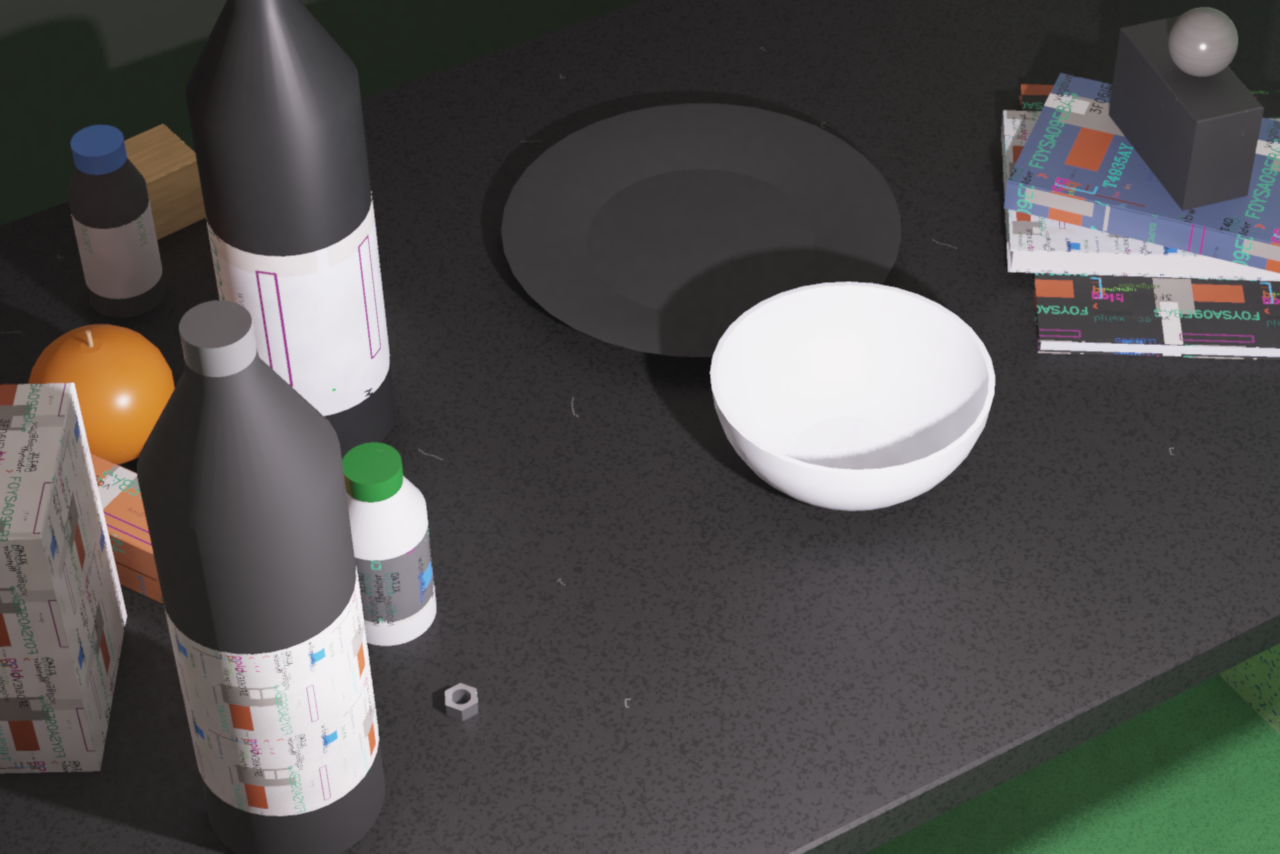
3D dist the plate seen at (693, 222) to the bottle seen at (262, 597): 1.8 feet
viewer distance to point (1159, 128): 5.0 feet
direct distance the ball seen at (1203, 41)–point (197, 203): 2.0 feet
